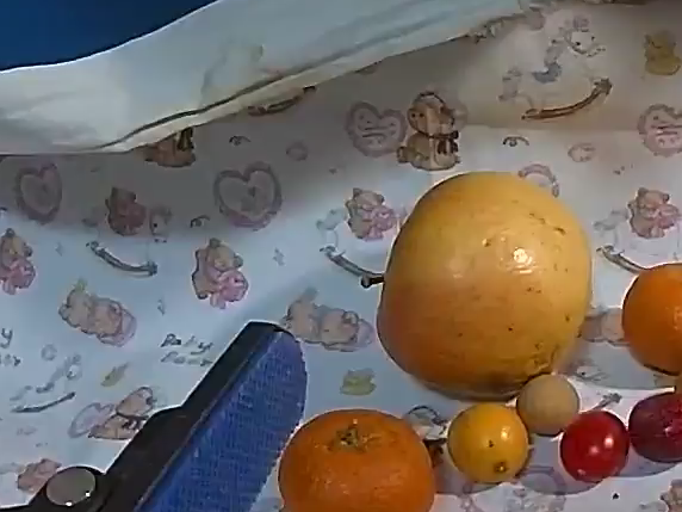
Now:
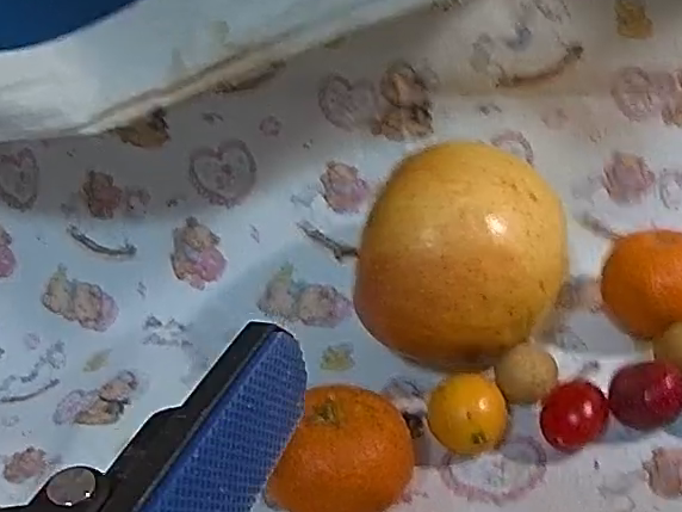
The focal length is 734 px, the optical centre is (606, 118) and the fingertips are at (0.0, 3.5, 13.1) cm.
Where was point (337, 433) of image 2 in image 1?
[360, 457]
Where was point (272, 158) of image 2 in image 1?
[298, 182]
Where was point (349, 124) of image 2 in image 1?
[377, 152]
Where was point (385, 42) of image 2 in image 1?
[416, 71]
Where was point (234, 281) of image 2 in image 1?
[256, 302]
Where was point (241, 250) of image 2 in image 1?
[264, 272]
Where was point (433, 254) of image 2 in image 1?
[459, 284]
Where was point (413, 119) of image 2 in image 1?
[440, 149]
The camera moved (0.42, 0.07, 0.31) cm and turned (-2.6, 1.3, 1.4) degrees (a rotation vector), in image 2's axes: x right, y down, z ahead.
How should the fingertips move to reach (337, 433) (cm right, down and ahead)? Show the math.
Match in image 1: (360, 457)
Lens distortion: too large to triangulate
Depth by eye ≈ 19.3 cm
Right of the camera ≈ -8.0 cm
Down from the camera ≈ 9.4 cm
Offset = (right, down, depth) - fingertips = (-8.0, 9.4, 19.3) - (0.0, 3.5, 13.1) = (-8.0, 5.9, 6.2) cm
Between the fingers? no
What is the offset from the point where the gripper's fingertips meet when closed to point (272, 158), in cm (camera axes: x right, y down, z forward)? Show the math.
Match in image 1: (298, 182)
Lens distortion: too large to triangulate
Depth by eye ≈ 31.6 cm
Right of the camera ≈ -15.6 cm
Down from the camera ≈ 1.9 cm
Offset = (right, down, depth) - fingertips = (-15.6, 1.9, 31.6) - (0.0, 3.5, 13.1) = (-15.6, -1.6, 18.5) cm
Between the fingers? no
